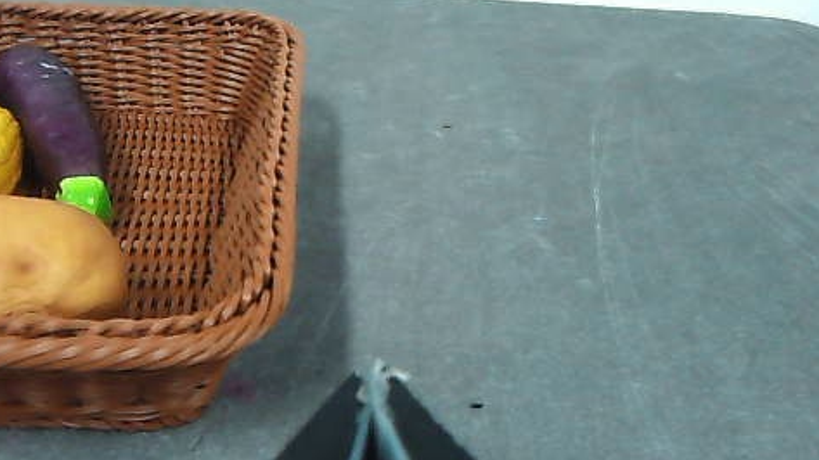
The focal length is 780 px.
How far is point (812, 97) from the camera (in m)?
0.575
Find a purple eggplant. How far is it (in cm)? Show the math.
Position in the image: (33, 85)
Endpoints: (30, 151), (90, 117)
Apparent size = sqrt((90 - 30)^2 + (151 - 117)^2) = 69 px
True size: about 3.1 cm
Distance from the camera = focal length * true size / apparent size = 780 * 3.1 / 69 = 35.0 cm
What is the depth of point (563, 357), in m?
0.322
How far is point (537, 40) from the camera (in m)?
0.637
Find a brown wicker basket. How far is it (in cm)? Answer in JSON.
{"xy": [191, 90], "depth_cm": 44.9}
